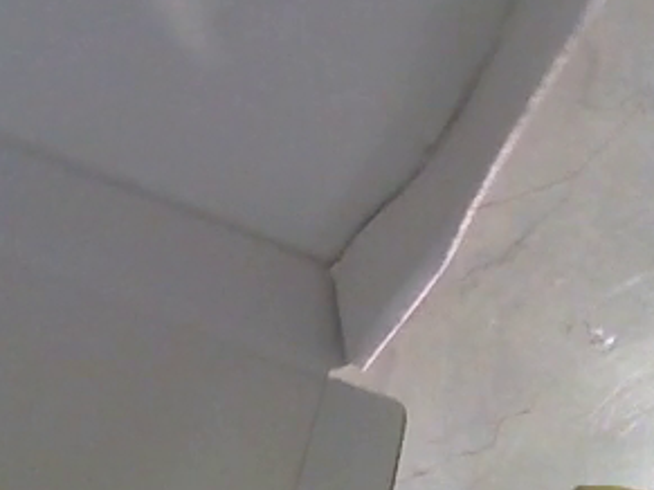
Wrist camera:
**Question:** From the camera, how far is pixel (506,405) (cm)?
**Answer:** about 25.5 centimeters

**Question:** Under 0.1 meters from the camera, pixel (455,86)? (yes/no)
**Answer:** no

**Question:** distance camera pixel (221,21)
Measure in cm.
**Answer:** about 18.0 centimeters

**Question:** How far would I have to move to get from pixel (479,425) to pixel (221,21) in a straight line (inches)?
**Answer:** about 5.7 inches

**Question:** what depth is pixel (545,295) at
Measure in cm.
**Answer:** about 21.9 centimeters

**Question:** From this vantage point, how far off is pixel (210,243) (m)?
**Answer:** about 0.221 meters

